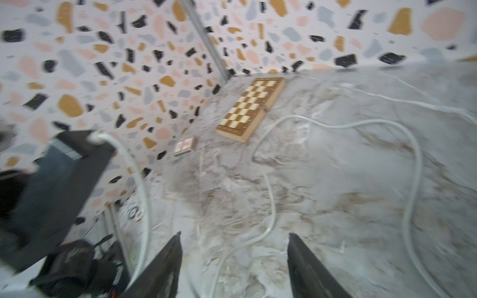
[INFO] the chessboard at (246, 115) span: 0.242 m
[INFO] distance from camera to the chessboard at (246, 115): 0.506 m
